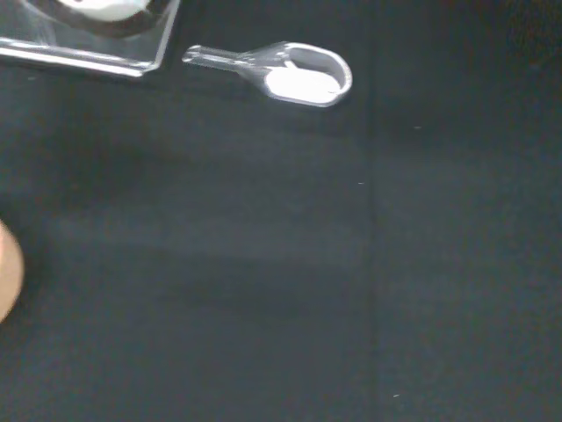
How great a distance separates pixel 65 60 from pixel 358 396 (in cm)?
27.1

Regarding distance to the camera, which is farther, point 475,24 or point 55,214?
point 475,24

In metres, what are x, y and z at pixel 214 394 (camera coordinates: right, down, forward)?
(-0.035, 0.092, 0.271)

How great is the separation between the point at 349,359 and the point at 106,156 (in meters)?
0.182

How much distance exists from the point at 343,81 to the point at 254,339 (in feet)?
0.581

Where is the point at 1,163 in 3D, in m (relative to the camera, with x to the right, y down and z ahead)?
(-0.162, -0.028, 0.312)

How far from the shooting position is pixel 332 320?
29.5 cm

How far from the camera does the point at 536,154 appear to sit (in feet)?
1.179

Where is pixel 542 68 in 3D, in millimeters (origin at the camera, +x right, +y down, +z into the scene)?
(188, -104, 393)

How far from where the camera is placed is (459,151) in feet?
1.157

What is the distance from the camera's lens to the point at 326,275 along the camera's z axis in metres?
0.305

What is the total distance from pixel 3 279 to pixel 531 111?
1.124ft

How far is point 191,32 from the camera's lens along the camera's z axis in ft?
1.210

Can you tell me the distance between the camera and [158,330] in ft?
0.925

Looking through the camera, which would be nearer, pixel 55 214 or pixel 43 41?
pixel 55 214

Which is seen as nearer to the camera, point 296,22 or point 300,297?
point 300,297

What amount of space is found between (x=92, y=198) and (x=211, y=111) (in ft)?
0.301

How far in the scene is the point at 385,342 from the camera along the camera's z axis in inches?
11.53

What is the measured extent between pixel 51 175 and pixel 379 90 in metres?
0.216

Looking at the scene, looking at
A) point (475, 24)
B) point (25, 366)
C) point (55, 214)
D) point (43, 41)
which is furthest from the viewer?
point (475, 24)

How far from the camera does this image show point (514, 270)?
1.053 feet

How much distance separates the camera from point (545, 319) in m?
0.310

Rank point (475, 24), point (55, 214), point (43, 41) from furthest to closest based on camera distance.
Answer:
point (475, 24) > point (43, 41) > point (55, 214)
